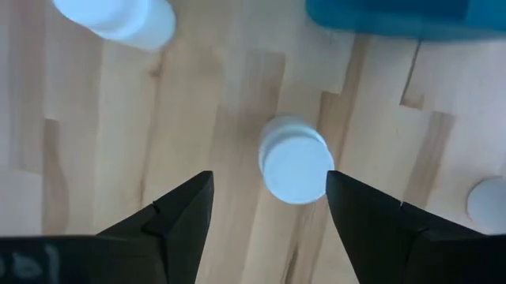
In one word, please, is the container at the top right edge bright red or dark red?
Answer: Teal
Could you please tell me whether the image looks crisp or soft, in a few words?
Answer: Soft and slightly blurry
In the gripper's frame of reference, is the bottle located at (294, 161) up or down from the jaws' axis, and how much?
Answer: Jog 0.2cm up.
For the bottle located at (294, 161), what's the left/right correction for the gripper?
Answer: Approximately 1.0cm to the right.
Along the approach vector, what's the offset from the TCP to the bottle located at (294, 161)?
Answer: Around 1.9cm to go.
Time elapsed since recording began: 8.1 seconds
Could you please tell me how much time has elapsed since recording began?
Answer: 8.1 seconds have elapsed since recording began.
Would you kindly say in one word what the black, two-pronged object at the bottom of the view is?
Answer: Gripper
